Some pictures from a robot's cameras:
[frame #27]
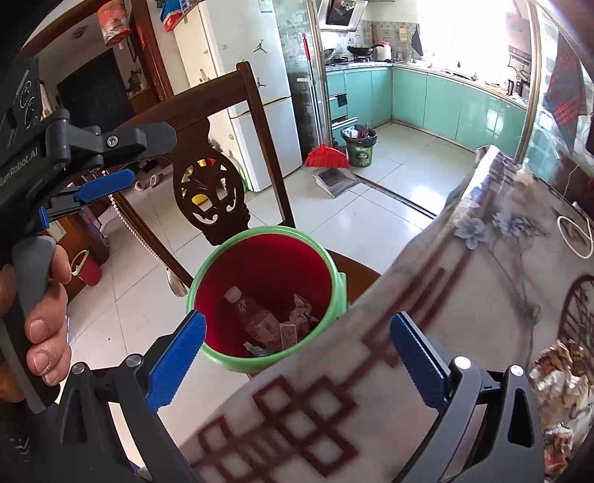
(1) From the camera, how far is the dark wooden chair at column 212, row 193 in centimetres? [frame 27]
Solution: 49
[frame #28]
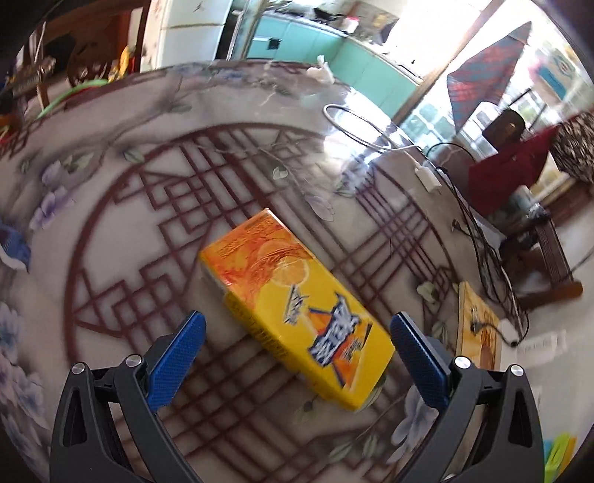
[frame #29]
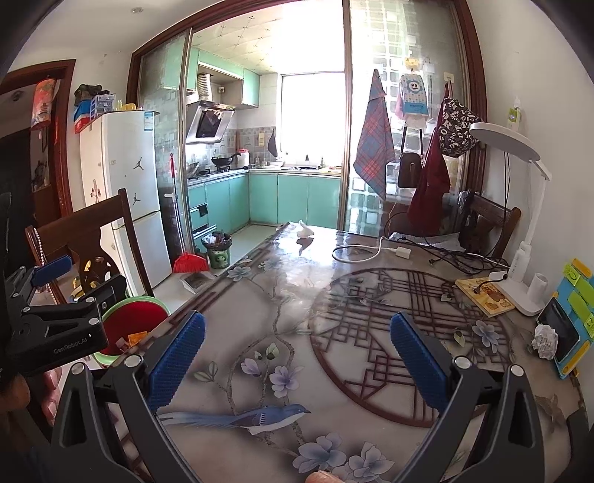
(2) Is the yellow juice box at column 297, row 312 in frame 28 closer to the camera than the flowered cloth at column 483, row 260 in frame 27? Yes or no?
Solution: yes
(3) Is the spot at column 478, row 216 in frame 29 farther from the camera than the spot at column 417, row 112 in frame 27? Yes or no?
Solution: no
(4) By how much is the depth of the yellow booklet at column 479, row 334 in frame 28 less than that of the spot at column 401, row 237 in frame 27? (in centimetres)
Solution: 96
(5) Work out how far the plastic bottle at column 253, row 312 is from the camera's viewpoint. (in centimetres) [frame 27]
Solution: 44
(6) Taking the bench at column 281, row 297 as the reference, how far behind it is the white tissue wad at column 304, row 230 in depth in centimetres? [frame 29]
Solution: 27
